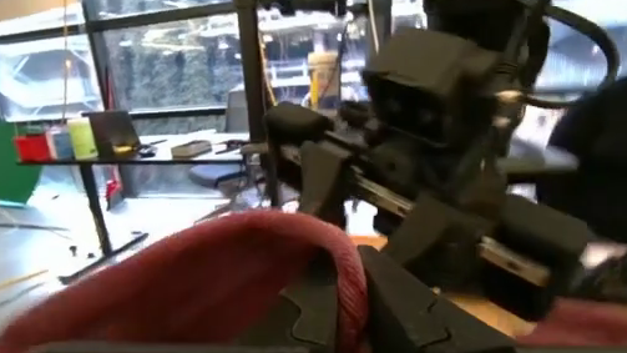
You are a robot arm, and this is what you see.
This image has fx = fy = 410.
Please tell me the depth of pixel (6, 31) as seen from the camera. 148.5 inches
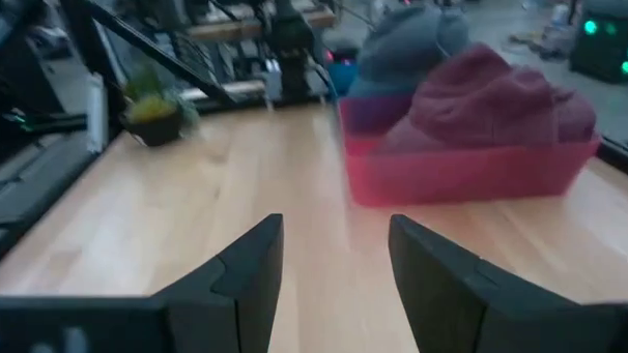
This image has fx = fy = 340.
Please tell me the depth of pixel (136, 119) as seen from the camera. 22.7 inches
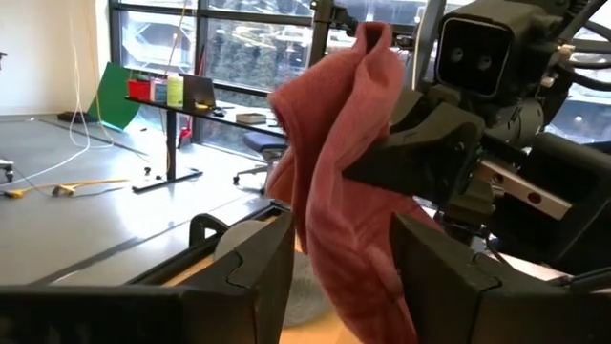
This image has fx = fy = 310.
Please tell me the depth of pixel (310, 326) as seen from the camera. 15.4 inches
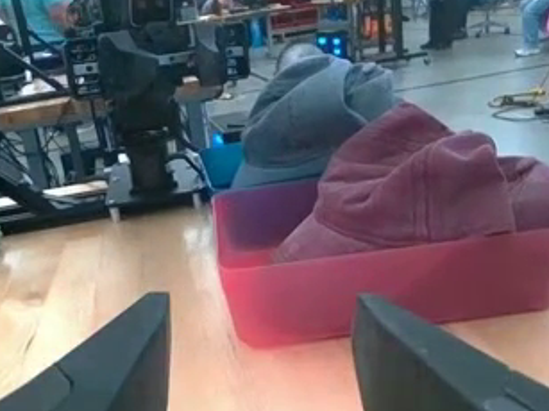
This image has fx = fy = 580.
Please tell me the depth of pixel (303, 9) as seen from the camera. 174.1 inches
